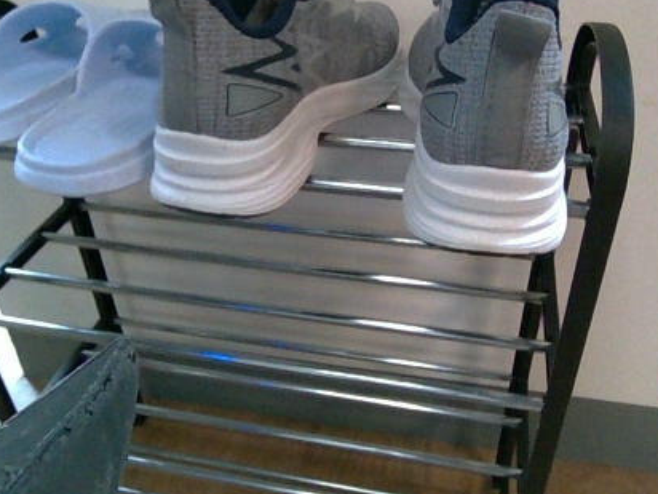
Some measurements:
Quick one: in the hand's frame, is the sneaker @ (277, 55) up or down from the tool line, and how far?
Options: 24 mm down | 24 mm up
24 mm down
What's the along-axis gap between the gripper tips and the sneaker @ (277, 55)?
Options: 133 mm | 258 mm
258 mm
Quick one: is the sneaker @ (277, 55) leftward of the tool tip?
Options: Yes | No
Yes
